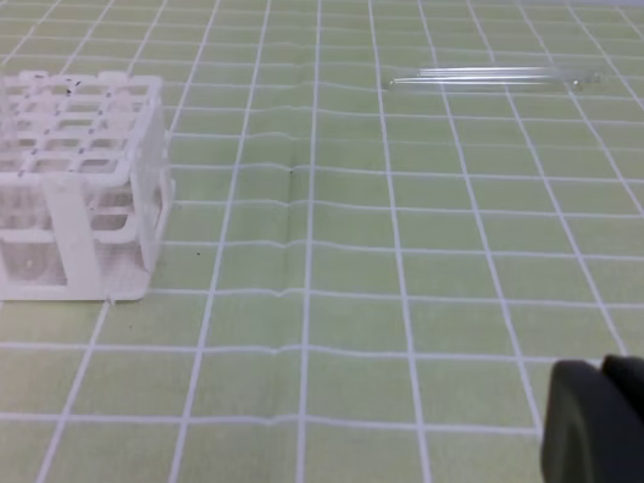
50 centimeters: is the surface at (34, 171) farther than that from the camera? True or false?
False.
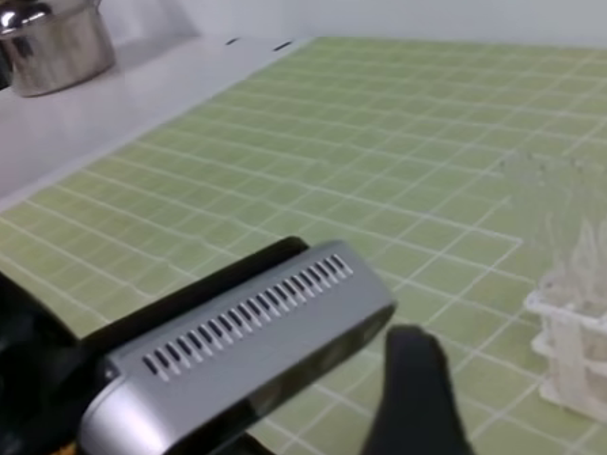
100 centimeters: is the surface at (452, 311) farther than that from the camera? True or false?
False.
